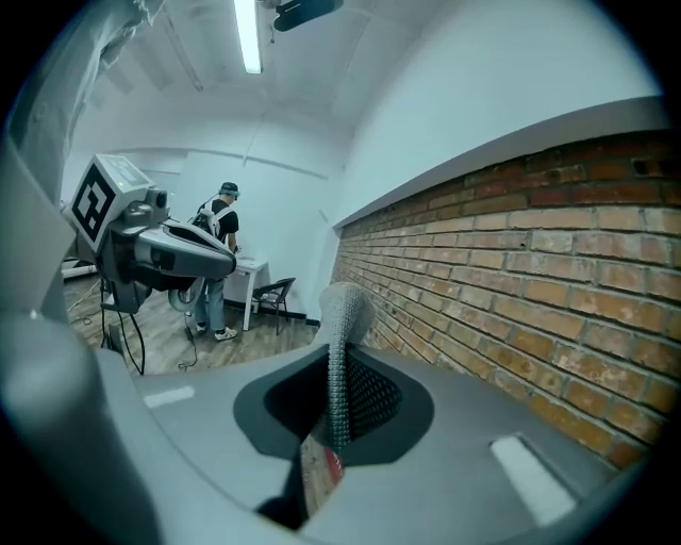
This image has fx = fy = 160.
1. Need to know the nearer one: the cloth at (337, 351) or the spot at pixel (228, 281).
That would be the cloth at (337, 351).
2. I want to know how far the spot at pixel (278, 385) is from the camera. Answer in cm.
The depth is 5.7cm.
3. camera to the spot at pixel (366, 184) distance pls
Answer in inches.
I'd say 43.7in.
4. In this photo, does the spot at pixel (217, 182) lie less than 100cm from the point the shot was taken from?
No.
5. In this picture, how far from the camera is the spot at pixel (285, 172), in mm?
About 2022mm from the camera.
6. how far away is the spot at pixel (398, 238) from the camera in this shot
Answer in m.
0.860m.
